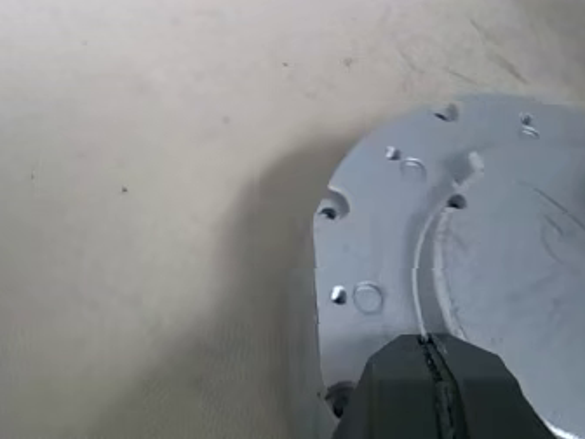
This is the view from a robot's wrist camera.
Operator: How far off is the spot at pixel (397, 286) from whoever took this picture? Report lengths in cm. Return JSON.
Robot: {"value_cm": 10.7}
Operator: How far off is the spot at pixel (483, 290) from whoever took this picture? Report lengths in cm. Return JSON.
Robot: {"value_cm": 10.7}
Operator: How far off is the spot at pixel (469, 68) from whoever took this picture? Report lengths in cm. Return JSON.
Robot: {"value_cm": 18.1}
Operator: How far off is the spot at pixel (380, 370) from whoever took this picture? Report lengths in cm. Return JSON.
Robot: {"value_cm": 7.9}
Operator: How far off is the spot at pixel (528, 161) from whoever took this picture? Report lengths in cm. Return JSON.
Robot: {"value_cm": 12.5}
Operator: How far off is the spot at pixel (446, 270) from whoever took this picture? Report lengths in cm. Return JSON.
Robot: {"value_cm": 10.9}
